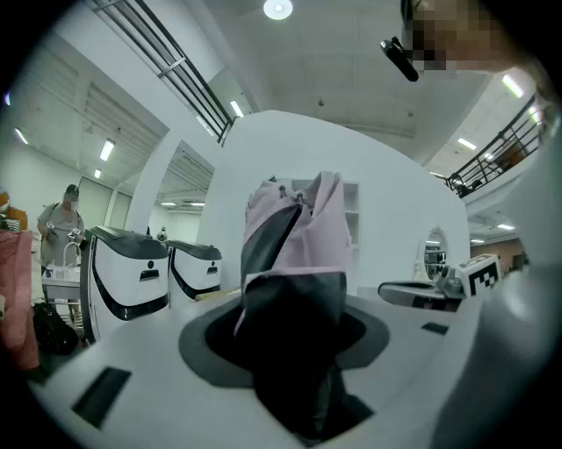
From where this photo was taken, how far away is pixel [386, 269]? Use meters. ~1.06 m
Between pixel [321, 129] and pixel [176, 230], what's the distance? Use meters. ~5.71 m
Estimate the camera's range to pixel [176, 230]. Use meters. ~4.43 m
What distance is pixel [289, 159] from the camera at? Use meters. ~1.65 m
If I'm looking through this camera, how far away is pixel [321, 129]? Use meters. ~1.65 m
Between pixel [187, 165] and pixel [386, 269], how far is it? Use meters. ~3.55 m
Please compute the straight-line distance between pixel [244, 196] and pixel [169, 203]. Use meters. ~4.73 m
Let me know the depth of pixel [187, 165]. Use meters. ~2.21 m
